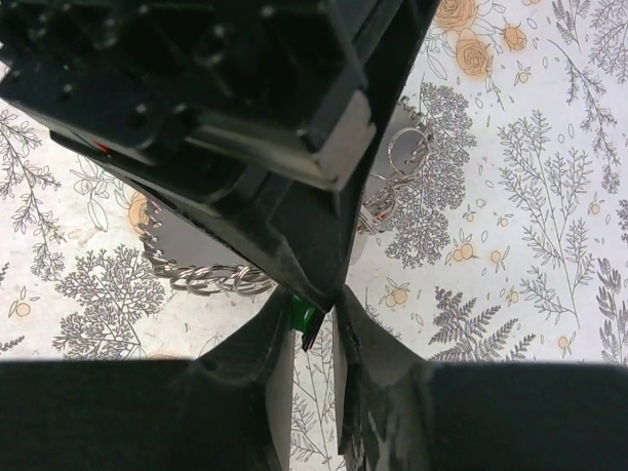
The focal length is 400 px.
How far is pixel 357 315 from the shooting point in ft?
0.35

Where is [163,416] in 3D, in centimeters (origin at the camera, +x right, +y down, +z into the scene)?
(-1.2, 1.4, 3.2)

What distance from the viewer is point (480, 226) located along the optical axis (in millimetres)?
291

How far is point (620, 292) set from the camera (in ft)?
1.03

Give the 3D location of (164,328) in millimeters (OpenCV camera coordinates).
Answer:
(-92, 58, 246)

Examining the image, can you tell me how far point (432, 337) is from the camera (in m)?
0.28

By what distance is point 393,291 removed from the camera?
0.906ft

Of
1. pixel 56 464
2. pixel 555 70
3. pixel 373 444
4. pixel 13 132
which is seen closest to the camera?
pixel 56 464

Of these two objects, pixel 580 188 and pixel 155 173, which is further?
pixel 580 188

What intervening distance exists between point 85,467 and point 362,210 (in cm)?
25.1

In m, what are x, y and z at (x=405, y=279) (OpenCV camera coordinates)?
(0.064, 0.031, 0.278)

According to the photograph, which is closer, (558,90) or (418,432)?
(418,432)

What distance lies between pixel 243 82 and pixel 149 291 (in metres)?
0.23

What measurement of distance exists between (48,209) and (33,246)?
23 millimetres

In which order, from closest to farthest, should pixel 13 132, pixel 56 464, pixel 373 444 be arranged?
pixel 56 464
pixel 373 444
pixel 13 132

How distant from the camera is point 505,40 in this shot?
299 mm

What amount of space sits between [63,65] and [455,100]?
10.87 inches

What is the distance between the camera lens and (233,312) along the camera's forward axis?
0.835ft

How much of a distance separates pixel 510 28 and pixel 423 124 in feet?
0.35

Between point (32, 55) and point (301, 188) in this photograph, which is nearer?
point (32, 55)

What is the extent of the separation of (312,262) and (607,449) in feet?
0.26

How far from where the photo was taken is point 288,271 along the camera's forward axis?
3.34 inches

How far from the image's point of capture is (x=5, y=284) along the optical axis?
0.23m
